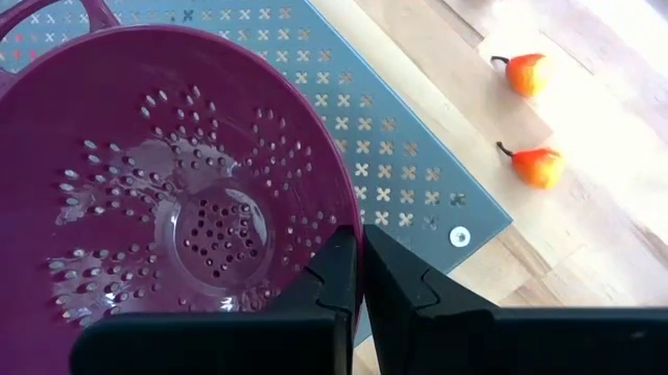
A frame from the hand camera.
Operator: Depth order question: does the surface at column 524, row 285 come after the surface at column 430, row 203 going away from the camera? Return JSON.
Robot: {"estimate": true}
Operator: depth from camera for the surface at column 622, row 215
[inches] Return JSON.
Robot: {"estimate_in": 10.5}
Operator: What's the depth of the surface at column 358, row 45 in this frame in inches? Return JSON.
Robot: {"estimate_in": 12.1}
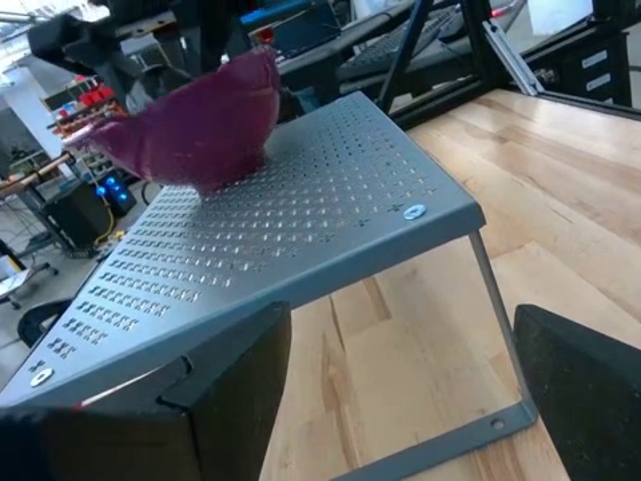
Operator: Depth order question: does the surface at column 473, row 301 come after the surface at column 22, row 397 going away from the camera? Return JSON.
Robot: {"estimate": true}
Operator: depth from camera for the surface at column 214, row 186
[inches] Return JSON.
Robot: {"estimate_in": 12.5}
Operator: What's the depth of the surface at column 47, row 233 in this frame in inches? Return JSON.
Robot: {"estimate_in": 136.9}
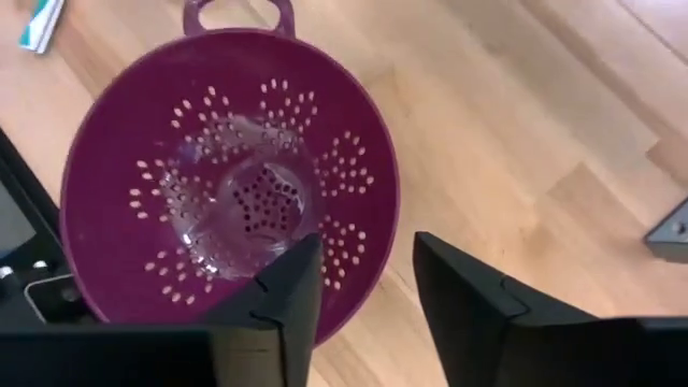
Operator: depth from camera for the surface at column 613, row 163
[inches] Return JSON.
Robot: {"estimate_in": 8.2}
Operator: What's the depth of the surface at column 228, row 328 in this frame in inches? Return JSON.
Robot: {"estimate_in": 1.5}
